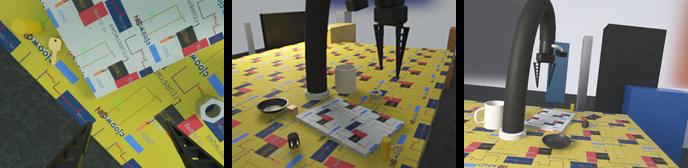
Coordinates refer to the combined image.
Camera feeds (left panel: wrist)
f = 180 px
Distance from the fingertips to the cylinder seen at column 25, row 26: 18 cm.
